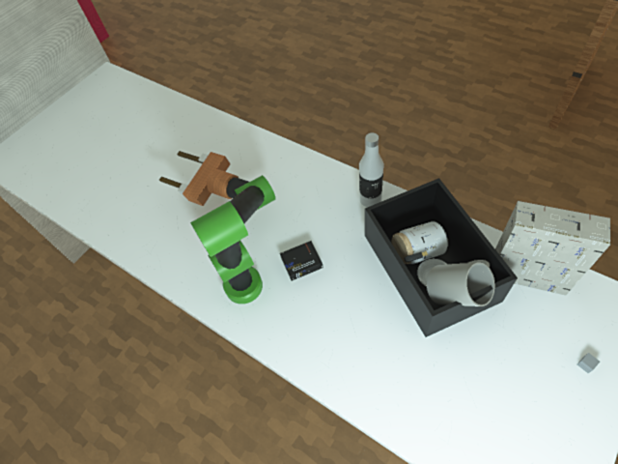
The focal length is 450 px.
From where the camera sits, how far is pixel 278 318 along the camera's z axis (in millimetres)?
1066

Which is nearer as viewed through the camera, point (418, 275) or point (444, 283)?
point (444, 283)

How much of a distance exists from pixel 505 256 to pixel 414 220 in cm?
26.0

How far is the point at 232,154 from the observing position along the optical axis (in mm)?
1373

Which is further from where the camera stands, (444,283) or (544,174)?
(544,174)

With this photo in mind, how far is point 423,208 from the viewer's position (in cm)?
115.9

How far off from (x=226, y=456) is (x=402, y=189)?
3.411 ft

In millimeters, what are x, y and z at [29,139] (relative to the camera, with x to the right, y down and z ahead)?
(-927, -306, 1501)

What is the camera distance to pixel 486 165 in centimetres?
205.2

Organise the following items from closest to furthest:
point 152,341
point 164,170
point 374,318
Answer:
1. point 374,318
2. point 164,170
3. point 152,341

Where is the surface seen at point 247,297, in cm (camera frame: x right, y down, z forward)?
(-14.5, 15.4, 106.9)

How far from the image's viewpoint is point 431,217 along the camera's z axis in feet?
3.850

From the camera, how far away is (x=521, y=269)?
3.272 feet

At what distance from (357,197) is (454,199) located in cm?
27.4

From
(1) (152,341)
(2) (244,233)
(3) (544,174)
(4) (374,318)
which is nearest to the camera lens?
(2) (244,233)

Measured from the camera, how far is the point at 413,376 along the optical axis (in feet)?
3.161

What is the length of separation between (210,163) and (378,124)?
1.280 meters

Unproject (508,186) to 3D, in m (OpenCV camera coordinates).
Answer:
(0.871, -0.200, 1.979)

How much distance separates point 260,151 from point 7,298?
4.473ft

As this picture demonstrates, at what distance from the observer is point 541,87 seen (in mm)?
2289

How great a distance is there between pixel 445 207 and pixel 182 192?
0.662m

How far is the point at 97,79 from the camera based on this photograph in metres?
1.643

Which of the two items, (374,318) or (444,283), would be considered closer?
(444,283)
